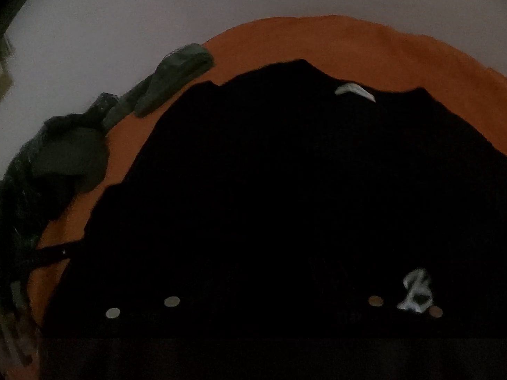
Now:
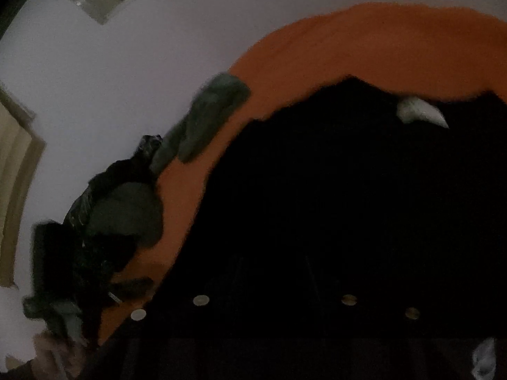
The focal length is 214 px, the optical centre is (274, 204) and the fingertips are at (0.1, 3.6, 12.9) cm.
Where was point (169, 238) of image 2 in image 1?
[108, 182]
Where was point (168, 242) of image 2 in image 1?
[106, 185]
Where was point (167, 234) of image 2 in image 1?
[107, 179]
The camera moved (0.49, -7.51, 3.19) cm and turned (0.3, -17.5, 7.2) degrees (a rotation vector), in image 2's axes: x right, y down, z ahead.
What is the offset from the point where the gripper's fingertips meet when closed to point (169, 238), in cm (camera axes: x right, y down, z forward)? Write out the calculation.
Same point in image 1: (108, 182)
Lens distortion: too large to triangulate
Depth by eye ≈ 31.5 cm
Right of the camera ≈ -17.2 cm
Down from the camera ≈ 5.6 cm
Offset = (right, down, depth) − fingertips = (-17.2, 5.6, 31.5) − (0.1, 3.6, 12.9) = (-17.3, 2.0, 18.6) cm
Would closing now pinch that exact spot? no
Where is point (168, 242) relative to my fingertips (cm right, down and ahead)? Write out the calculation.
Same point in image 1: (106, 185)
Lens distortion: too large to triangulate
Depth by eye ≈ 31.2 cm
Right of the camera ≈ -17.2 cm
Down from the camera ≈ 6.2 cm
Offset = (right, down, depth) − fingertips = (-17.2, 6.2, 31.2) − (0.1, 3.6, 12.9) = (-17.3, 2.6, 18.3) cm
Would closing now pinch that exact spot? no
